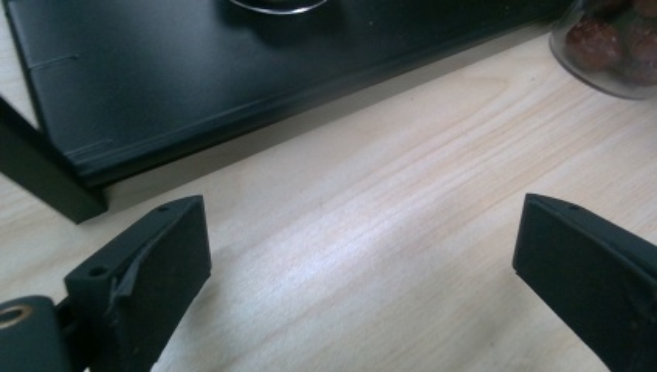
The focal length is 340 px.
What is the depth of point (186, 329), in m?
0.099
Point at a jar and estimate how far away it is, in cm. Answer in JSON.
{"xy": [612, 42], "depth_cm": 15.8}
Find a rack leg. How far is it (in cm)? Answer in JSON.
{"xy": [39, 175], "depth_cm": 8.8}
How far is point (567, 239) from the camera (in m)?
0.073
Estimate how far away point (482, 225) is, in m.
0.126
